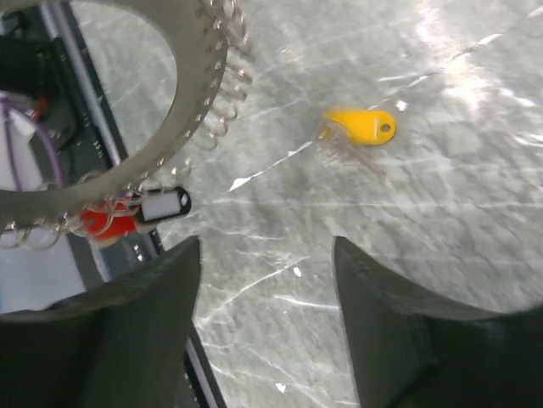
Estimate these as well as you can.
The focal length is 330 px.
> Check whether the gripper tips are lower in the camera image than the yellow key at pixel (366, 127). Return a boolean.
True
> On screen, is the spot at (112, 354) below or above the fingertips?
Below
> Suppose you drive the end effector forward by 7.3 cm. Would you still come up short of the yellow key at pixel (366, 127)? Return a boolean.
True
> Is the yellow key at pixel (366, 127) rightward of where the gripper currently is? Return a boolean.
True
